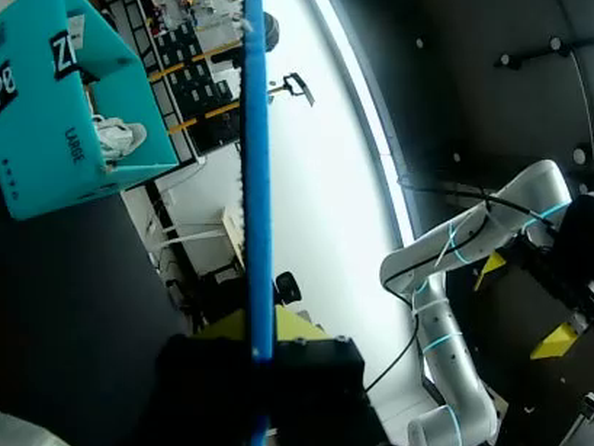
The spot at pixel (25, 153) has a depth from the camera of 23 centimeters.
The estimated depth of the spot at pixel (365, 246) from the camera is 359 centimeters.
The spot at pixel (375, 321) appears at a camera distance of 384 centimeters.
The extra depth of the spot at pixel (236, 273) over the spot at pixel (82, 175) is 253 centimeters.
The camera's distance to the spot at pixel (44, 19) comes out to 20 centimeters.
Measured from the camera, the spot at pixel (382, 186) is 351 centimeters away.
